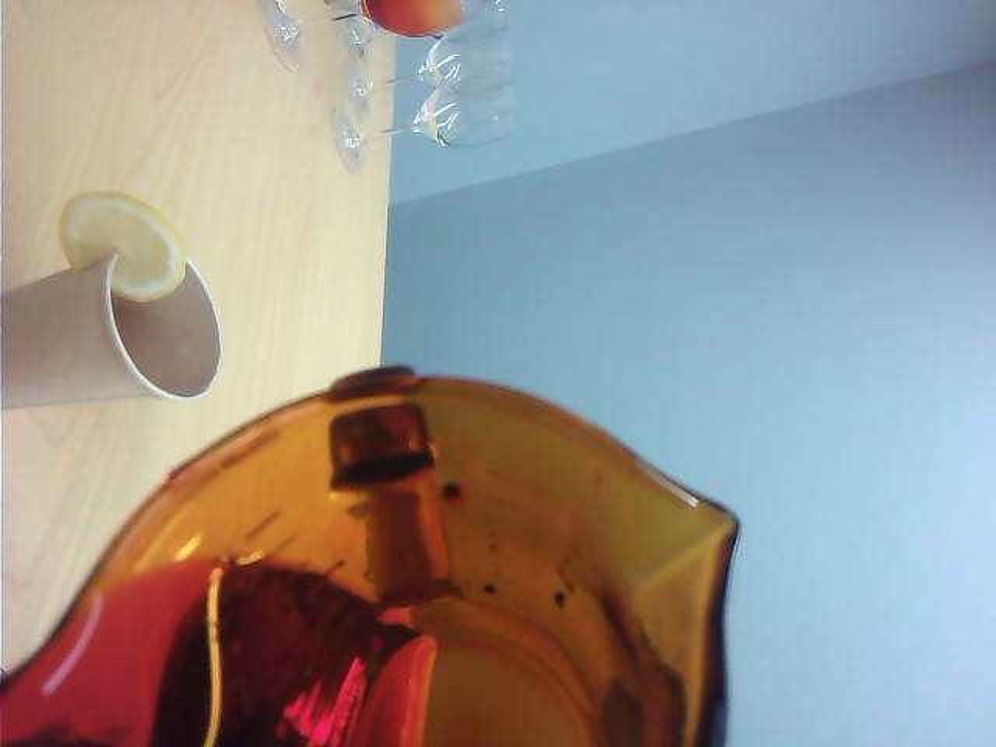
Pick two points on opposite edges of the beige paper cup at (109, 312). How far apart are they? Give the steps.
Real size: about 5.8 cm
Edges: (107, 261), (113, 397)
Size in the image = sqrt((113 - 107)^2 + (397 - 261)^2) = 136 px
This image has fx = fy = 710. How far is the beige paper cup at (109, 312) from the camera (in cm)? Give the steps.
Distance = focal length * real size / size in the image = 710 * 5.8 / 136 = 30.3 cm
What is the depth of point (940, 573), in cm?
148.9
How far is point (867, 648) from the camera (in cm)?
145.5
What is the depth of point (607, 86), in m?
2.26
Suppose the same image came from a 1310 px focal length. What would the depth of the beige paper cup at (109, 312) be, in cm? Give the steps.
Distance = focal length * real size / size in the image = 1310 * 5.8 / 136 = 55.9 cm
